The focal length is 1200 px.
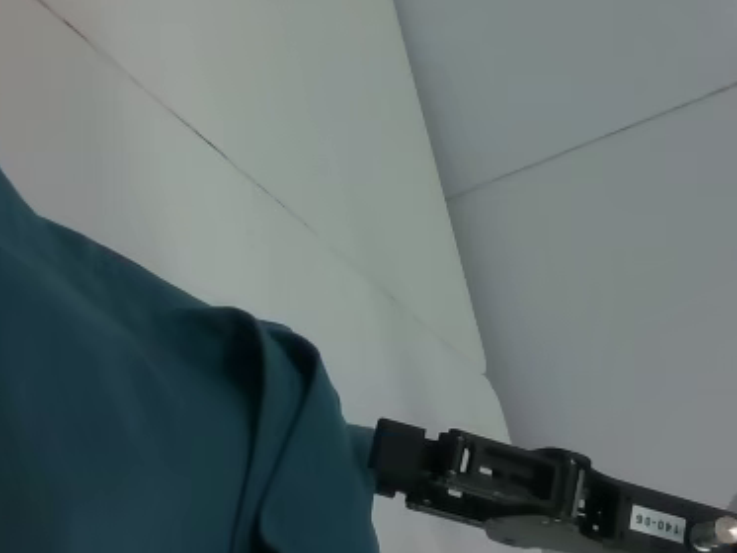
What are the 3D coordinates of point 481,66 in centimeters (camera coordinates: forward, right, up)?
(110.3, 10.4, 19.5)

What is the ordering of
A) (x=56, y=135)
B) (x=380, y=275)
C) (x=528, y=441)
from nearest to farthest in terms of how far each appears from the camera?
(x=56, y=135) < (x=380, y=275) < (x=528, y=441)

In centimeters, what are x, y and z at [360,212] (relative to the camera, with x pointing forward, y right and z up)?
(80.6, -0.5, 4.3)

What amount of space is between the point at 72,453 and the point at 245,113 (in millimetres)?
336

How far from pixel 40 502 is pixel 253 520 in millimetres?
99

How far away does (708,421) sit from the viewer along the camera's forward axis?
0.942m

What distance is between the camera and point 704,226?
98.1cm

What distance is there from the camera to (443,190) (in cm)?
108.6

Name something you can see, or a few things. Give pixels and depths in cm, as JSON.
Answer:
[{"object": "blue shirt", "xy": [87, 473], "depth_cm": 36.6}]

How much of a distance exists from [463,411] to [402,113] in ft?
0.944

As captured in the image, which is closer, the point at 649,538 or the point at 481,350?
the point at 649,538

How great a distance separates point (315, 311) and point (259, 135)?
0.105 meters

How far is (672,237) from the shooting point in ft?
3.248

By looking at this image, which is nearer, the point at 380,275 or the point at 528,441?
the point at 380,275

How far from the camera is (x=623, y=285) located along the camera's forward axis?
0.998 m

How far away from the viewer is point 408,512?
2.235 feet

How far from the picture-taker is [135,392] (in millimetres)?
400

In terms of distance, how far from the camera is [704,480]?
3.059 ft
